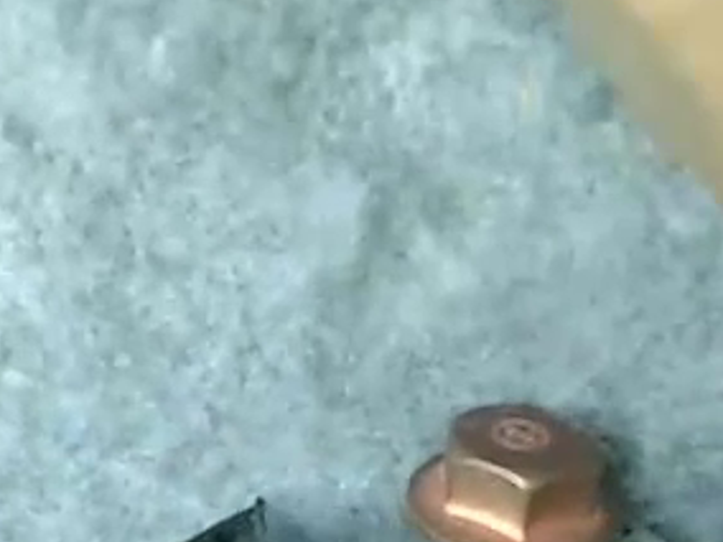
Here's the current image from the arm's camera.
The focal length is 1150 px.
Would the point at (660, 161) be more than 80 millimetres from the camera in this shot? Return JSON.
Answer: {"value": true}
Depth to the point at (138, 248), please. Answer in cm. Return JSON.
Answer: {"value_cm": 10.9}
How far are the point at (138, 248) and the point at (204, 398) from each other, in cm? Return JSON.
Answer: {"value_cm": 1.7}
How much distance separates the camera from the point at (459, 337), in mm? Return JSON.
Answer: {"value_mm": 111}
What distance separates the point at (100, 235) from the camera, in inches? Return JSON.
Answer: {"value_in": 4.3}
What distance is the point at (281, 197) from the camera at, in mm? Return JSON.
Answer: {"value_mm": 108}
